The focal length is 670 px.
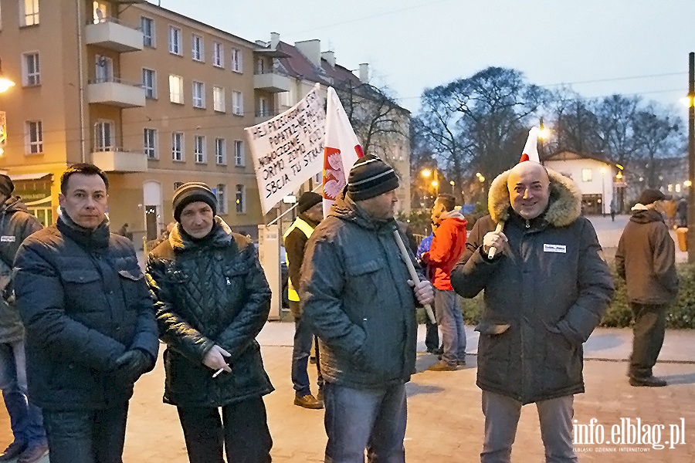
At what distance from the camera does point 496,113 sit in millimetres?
51719

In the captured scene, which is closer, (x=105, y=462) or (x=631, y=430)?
(x=105, y=462)

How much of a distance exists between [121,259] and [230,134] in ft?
130

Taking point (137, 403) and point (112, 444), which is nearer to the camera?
point (112, 444)

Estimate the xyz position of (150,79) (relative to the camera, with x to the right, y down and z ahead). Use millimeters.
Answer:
(-10572, -8162, 35906)

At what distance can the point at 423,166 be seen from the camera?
5734 cm

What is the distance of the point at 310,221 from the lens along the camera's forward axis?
6055 millimetres

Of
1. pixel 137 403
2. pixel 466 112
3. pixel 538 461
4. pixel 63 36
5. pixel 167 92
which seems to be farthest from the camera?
pixel 466 112

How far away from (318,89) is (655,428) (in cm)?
644

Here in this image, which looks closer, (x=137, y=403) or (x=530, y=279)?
(x=530, y=279)

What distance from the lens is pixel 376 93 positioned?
1582 inches

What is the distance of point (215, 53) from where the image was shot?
4066 cm

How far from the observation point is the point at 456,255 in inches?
296

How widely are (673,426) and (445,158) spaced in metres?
50.6

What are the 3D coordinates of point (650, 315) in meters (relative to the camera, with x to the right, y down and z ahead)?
(2.91, 0.81, 6.42)

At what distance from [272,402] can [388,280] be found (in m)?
3.29

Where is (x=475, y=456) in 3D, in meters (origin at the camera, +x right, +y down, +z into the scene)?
(0.93, 1.63, 4.84)

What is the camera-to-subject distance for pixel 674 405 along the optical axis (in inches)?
228

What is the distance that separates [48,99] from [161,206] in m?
8.15

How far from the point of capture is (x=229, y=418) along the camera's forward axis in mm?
3643

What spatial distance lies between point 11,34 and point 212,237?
33161 mm

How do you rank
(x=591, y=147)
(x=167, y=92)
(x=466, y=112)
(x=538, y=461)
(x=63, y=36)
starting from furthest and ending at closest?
(x=591, y=147) → (x=466, y=112) → (x=167, y=92) → (x=63, y=36) → (x=538, y=461)

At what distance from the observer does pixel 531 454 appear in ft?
15.8
